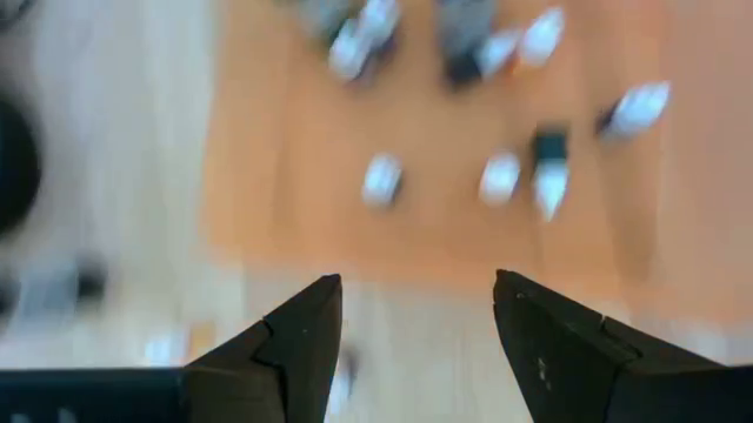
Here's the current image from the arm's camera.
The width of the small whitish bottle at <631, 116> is 1.9 centimeters.
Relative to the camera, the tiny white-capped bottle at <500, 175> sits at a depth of 20.6 centimeters.
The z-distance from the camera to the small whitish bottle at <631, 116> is 18.6 centimeters.
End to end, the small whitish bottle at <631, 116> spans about 4.7 centimeters.
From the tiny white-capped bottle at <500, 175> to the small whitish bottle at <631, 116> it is 6.8 centimeters.
